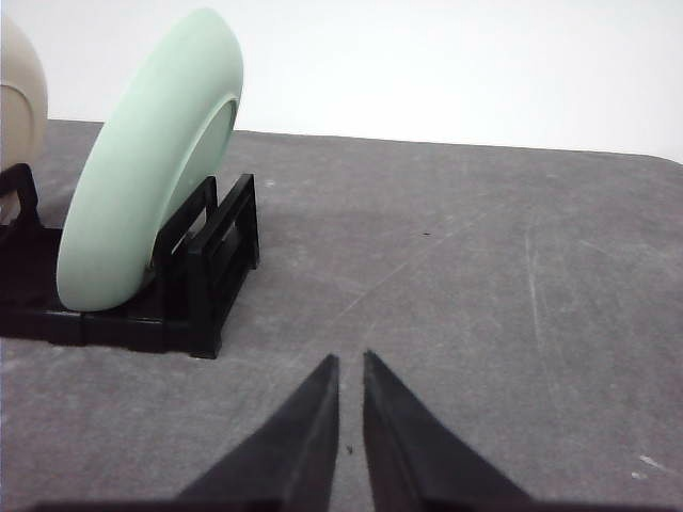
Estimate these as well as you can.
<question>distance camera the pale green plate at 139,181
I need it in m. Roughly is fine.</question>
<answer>approximately 0.23 m</answer>
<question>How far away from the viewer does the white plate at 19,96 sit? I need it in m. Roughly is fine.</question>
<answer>approximately 0.32 m</answer>
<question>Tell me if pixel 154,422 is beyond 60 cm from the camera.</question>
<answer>no</answer>
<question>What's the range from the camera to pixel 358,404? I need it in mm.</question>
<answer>approximately 276 mm</answer>
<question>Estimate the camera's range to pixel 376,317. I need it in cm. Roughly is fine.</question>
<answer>approximately 35 cm</answer>
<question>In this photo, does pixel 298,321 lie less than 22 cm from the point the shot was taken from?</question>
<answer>no</answer>
